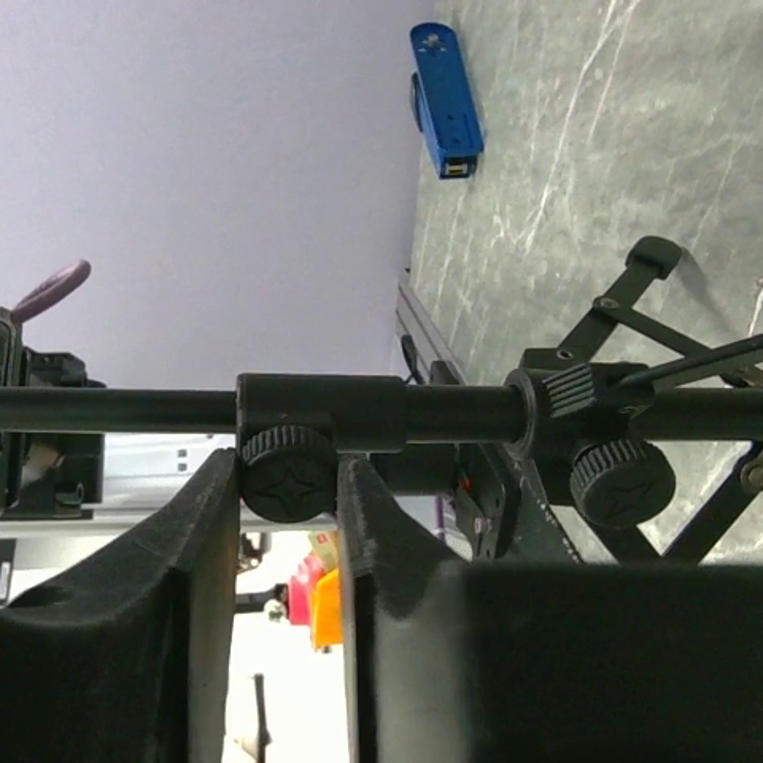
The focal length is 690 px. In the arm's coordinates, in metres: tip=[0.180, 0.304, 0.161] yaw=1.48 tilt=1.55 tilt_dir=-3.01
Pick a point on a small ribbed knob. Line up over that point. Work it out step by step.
Small ribbed knob: at (620, 468)
Where the gripper would land: (622, 473)
Gap right in the picture ≈ 0.000 m
Gap up in the picture ≈ 0.001 m
Picture right, in the arm's axes = (cos(yaw), sin(yaw)) = (cos(1.48), sin(1.48)) = (0.091, 0.996)
Picture up, in the arm's axes = (-sin(yaw), cos(yaw)) = (-0.996, 0.091)
Move = gap right × picture right + gap up × picture up = 0.000 × (0.091, 0.996) + 0.001 × (-0.996, 0.091) = (-0.001, 0.000) m
Goal = tip + move = (0.180, 0.304) + (-0.001, 0.000) = (0.179, 0.304) m
Length of the move = √((-0.001)² + 0.000²) = 0.001 m
Lined up before the move (within 0.02 m)? 0.001 < 0.02, so yes
